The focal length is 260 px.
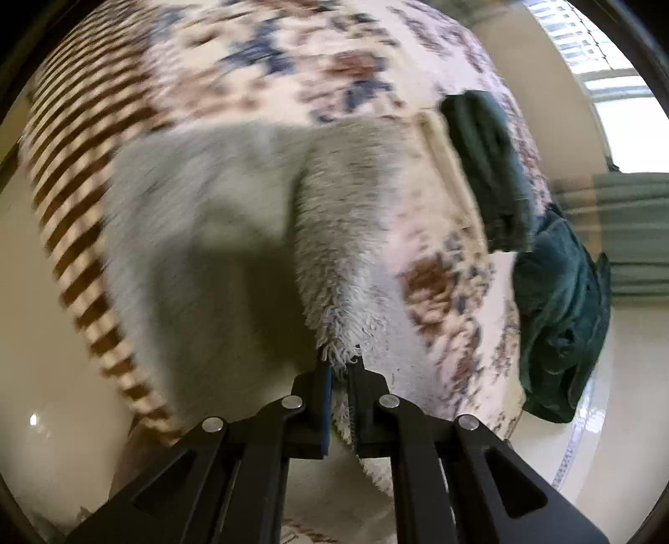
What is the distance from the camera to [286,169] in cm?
23.2

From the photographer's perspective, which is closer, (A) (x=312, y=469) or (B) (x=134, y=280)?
(B) (x=134, y=280)

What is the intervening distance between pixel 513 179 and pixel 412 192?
19.1 centimetres

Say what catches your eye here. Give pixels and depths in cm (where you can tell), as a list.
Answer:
- floral bedspread (317, 55)
- grey fleece pants (218, 218): 19.7 cm

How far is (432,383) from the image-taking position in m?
0.370

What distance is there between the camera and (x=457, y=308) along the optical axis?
1.334ft

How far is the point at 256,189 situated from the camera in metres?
0.216

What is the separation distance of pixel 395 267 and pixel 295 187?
0.531ft

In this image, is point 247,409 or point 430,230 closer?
point 247,409

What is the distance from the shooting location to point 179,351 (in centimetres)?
17.7

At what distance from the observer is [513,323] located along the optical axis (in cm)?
58.4

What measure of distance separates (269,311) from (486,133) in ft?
1.374

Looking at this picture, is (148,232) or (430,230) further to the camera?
(430,230)

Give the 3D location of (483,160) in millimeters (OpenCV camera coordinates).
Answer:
(251, -208, 339)

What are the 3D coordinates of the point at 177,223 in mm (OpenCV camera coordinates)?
(-134, -49, 177)

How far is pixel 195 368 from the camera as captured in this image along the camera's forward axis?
7.24 inches

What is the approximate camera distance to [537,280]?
0.558 meters

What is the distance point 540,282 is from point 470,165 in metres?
0.455
